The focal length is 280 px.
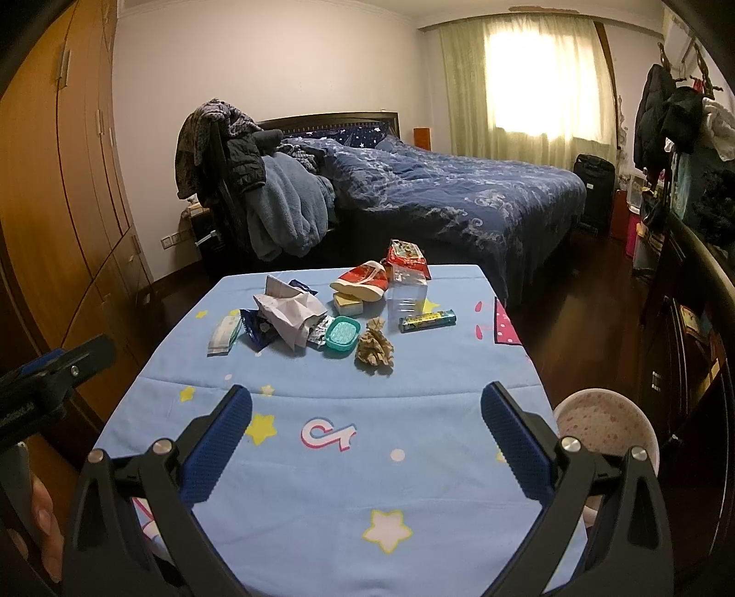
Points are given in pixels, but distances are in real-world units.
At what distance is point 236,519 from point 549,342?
1.212m

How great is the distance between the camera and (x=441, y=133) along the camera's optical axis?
3118 mm

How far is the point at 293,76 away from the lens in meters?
1.902

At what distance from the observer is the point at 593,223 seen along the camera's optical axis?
2.009 m

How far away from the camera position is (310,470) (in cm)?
22.4

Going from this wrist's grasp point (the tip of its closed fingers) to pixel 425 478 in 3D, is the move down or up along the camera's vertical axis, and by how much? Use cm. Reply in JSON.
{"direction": "down", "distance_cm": 11.4}

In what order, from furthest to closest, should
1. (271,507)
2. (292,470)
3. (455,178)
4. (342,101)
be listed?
(342,101), (455,178), (292,470), (271,507)

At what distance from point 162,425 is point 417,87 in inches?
155.12

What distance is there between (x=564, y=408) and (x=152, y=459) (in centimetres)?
44.6

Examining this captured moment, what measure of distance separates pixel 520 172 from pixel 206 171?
58.17 inches

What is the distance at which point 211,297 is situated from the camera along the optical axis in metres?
0.529

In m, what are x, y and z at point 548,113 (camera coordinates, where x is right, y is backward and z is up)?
(1.914, -2.011, 2.039)

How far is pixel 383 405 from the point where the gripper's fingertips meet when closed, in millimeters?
170

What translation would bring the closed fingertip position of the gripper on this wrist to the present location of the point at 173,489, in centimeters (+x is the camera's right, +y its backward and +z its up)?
(-4.9, 8.4, -0.9)

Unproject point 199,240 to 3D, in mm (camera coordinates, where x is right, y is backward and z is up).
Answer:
(-1159, -1648, 446)

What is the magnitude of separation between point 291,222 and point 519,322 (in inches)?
40.24

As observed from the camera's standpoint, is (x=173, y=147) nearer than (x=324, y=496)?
No

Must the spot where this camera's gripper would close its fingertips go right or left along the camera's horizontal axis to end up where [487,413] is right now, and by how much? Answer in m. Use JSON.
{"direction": "right", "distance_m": 0.047}

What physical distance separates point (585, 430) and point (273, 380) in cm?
52.5

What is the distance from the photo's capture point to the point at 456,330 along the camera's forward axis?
37.4 centimetres

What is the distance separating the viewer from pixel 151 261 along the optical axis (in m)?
1.743

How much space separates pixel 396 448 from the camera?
0.238 m

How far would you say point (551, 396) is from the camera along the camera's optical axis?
79.5cm

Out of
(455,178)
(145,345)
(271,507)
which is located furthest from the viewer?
(455,178)

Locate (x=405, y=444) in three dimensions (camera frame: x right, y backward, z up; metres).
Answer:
(0.035, -0.242, -0.130)

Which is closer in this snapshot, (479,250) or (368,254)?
(479,250)

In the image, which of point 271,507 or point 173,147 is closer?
point 271,507
